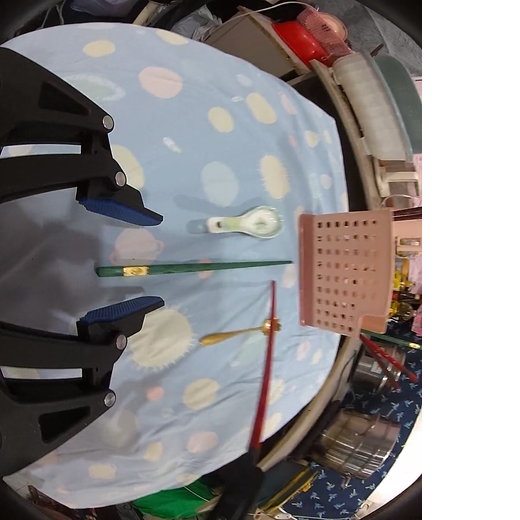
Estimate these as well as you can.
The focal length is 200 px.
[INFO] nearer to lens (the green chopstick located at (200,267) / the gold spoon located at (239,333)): green chopstick
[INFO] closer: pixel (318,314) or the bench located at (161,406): bench located at (161,406)
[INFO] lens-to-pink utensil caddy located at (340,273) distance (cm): 23.7
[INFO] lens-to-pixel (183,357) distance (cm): 18.2
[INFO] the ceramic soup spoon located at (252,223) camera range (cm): 21.6
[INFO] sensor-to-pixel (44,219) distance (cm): 10.3
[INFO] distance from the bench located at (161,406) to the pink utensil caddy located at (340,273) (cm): 28.0
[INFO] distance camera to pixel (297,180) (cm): 27.6
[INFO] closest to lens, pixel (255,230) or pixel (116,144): pixel (116,144)
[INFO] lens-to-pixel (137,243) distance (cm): 15.0
